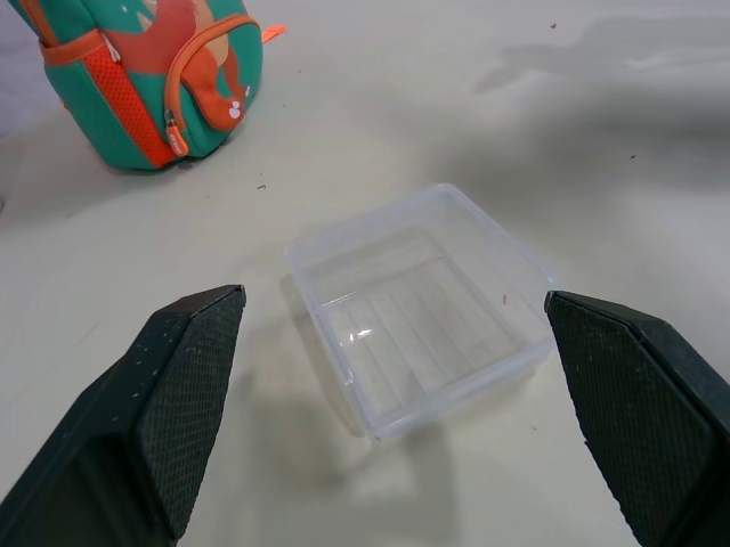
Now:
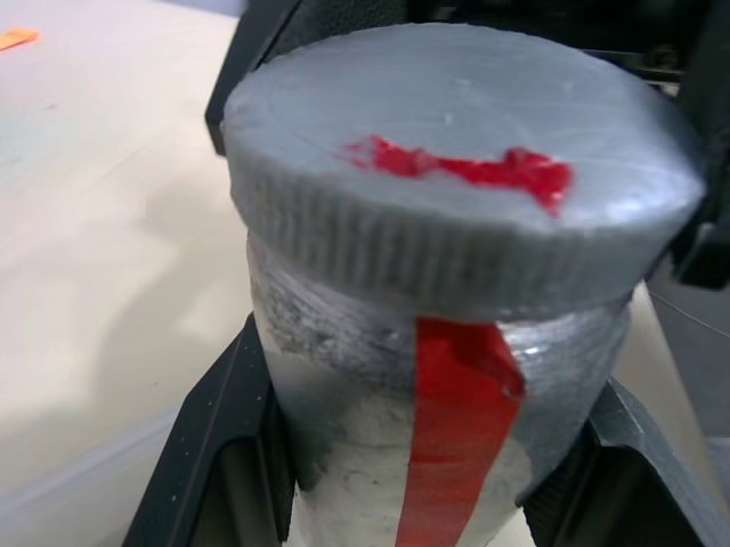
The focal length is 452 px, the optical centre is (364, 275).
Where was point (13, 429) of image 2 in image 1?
[325, 242]
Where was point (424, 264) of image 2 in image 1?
out of view
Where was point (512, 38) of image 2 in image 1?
out of view
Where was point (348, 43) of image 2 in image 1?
out of view
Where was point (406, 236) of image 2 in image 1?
out of view
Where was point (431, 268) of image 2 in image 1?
out of view
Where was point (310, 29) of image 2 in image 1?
out of view
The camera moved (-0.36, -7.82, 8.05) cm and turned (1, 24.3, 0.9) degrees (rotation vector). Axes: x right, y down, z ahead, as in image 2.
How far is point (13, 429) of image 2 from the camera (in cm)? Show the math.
In image 1: (325, 242)
Lens distortion: too large to triangulate
Estimated depth ≈ 18.0 cm
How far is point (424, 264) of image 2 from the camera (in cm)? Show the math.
In image 1: out of view, so can't triangulate
Estimated depth ≈ 4.8 cm
